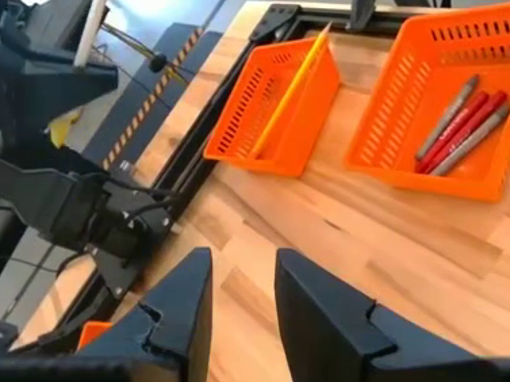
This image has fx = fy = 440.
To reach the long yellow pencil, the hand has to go right.
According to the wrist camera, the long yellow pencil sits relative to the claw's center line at five centimetres up.
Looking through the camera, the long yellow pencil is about forty-four centimetres away.
